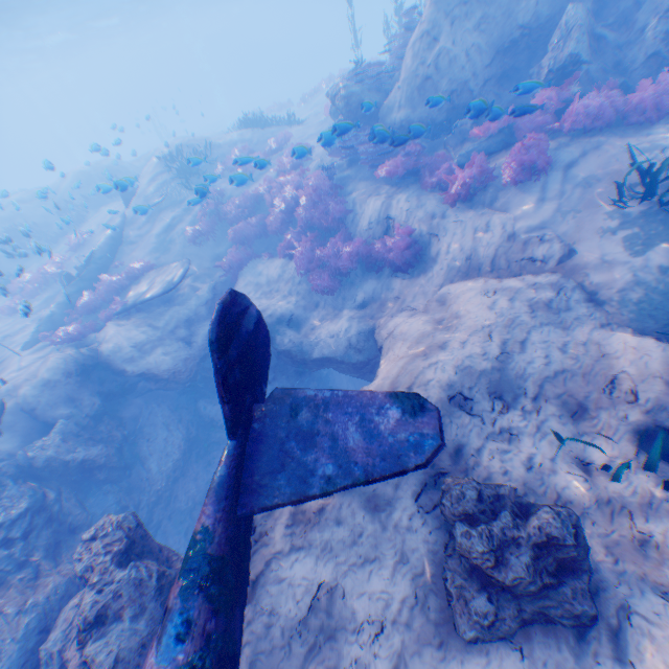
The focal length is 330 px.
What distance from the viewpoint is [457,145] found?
11.0 meters

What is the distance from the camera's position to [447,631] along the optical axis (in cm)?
372

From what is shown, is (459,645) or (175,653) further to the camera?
(459,645)

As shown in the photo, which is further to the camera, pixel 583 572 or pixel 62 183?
pixel 62 183

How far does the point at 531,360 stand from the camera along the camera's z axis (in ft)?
19.2

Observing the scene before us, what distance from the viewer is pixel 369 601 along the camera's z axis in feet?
13.6

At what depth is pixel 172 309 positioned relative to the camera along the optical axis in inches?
482

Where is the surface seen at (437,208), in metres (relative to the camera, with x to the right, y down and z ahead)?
(3.01, -3.68, 9.77)

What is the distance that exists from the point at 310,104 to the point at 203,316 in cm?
2347

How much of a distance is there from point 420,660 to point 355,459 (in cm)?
222

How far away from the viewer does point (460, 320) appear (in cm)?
686

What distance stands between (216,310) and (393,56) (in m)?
14.5

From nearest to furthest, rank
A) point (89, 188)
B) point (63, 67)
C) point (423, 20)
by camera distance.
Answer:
point (423, 20)
point (89, 188)
point (63, 67)

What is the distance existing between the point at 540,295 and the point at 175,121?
281 feet

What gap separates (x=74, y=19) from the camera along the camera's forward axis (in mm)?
32719

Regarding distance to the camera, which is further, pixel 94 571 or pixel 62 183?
pixel 62 183

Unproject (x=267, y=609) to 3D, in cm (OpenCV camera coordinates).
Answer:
(-84, 343, 416)

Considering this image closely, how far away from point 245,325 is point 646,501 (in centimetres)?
564

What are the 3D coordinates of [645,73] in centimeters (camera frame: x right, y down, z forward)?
(847, -710, 911)

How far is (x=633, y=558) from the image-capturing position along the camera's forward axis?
3.86 metres

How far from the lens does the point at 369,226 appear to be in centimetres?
1120

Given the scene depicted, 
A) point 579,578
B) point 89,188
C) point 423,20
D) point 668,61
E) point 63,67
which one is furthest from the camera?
point 63,67

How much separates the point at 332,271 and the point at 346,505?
26.3 feet
